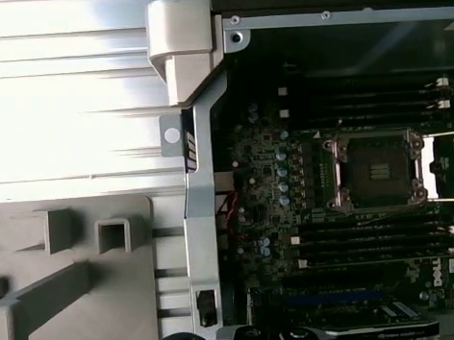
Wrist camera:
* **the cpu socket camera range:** 35.7 cm.
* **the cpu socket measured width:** 8.2 cm.
